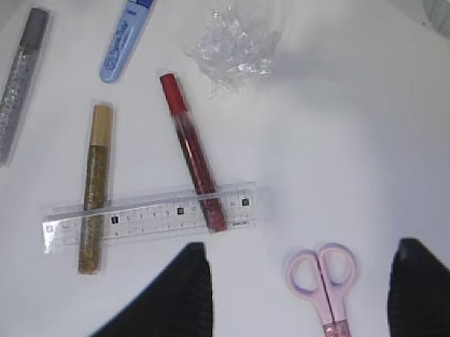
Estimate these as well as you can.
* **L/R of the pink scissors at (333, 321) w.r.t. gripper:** Right.
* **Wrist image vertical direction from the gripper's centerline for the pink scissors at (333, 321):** Down.
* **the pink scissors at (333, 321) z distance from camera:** 39.2 centimeters.
